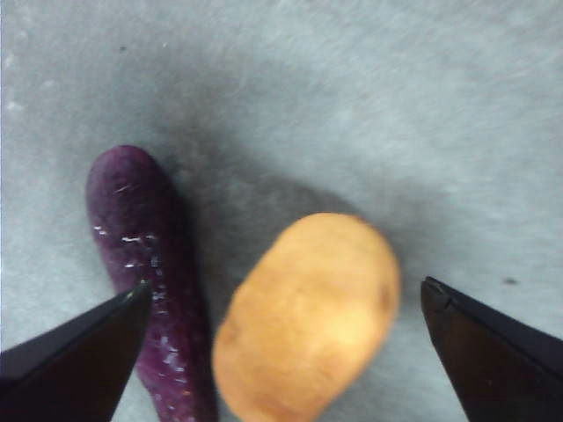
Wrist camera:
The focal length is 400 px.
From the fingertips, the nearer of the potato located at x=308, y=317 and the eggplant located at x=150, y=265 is the potato.
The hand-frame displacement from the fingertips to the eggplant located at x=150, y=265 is 0.067 m to the left, 0.021 m down and 0.058 m forward.
